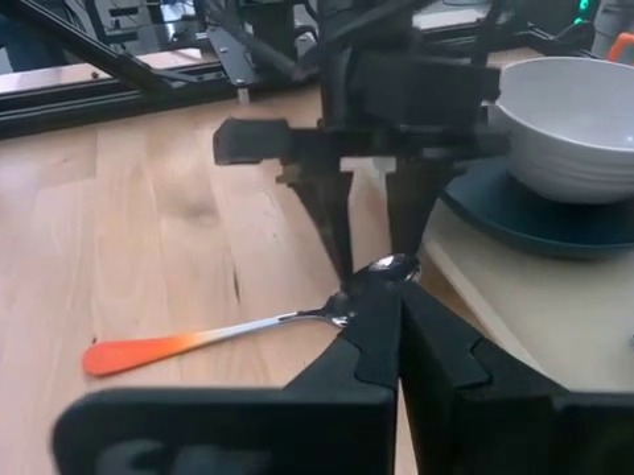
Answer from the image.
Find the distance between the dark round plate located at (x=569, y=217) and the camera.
approx. 300 mm
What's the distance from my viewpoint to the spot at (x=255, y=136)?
approx. 230 mm
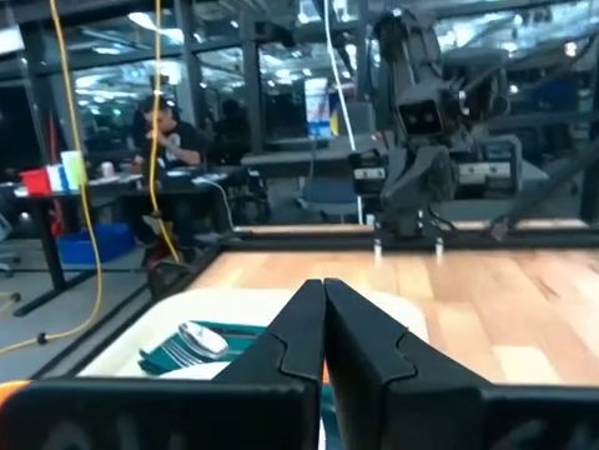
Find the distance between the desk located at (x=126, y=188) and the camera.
approx. 2219 mm
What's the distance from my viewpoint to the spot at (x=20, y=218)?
approx. 3620 mm
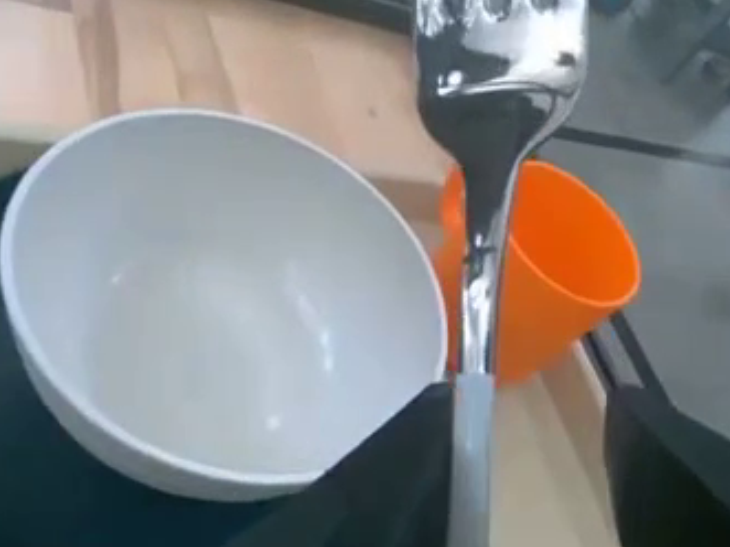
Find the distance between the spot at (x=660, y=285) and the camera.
approx. 2126 mm
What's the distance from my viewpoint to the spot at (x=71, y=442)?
approx. 261 mm
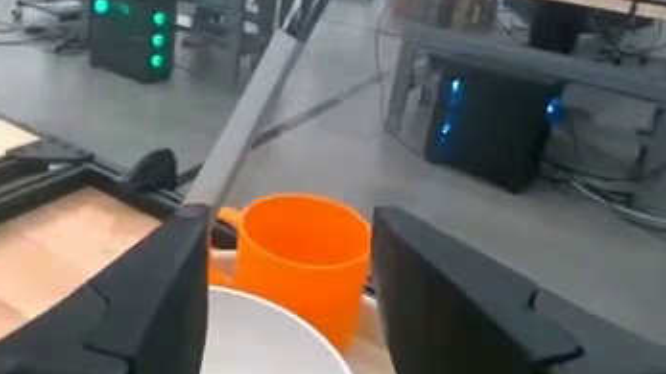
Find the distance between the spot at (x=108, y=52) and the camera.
approx. 3281 mm
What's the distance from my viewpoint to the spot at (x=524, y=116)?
approx. 2778 mm
